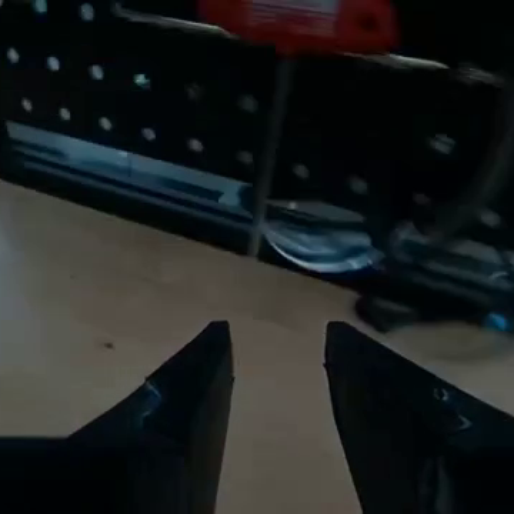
Query: Is the thin metal rod @ x=284, y=66 at a distance of less than 32 cm from the tips of the gripper fingers? (yes/no)
Result: Yes.
